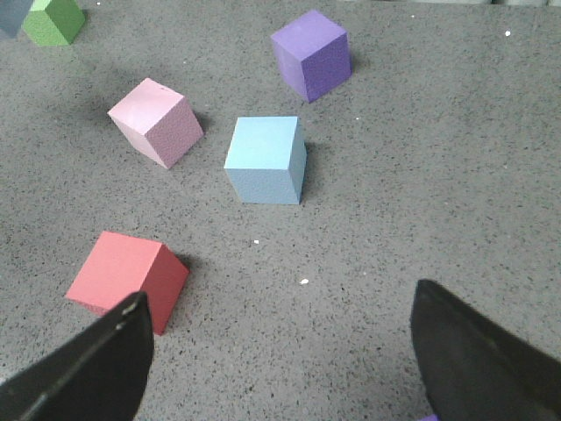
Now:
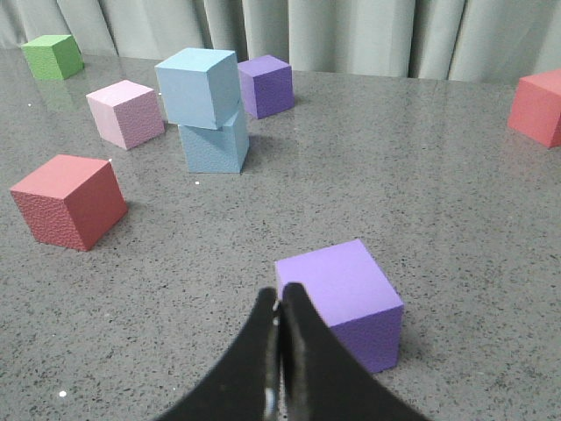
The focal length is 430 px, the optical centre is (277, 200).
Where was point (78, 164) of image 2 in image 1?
[132, 248]
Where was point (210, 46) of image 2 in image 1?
out of view
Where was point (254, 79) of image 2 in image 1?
[302, 63]
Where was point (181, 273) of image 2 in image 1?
[264, 368]
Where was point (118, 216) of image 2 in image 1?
[182, 283]
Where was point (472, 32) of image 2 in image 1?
out of view
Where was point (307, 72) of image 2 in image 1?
[359, 3]
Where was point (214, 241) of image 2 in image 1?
[291, 319]
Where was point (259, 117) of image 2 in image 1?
[311, 100]
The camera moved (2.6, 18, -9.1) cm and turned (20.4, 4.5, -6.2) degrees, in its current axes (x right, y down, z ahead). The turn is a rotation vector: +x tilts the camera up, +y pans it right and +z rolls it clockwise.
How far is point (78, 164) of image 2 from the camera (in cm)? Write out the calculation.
In image 1: (132, 248)
Lens distortion: small
Without the rotation = (132, 248) rotated by (-20.4, -4.5, 6.2) degrees = (61, 400)
Shift in y = 400 - 164 = 236 px
Pixels from centre = 400 - 200 = 200 px
Depth = (focal length × move down - pixels from centre × move ahead) / shift = (430 × 18 - 200 × (-9.1)) / 236 = (7740 - (-1820)) / 236 = 9560 / 236 = 40.5 cm
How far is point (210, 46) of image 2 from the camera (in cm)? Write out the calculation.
In image 1: out of view, so can't triangulate
Depth ≈ 78.8 cm
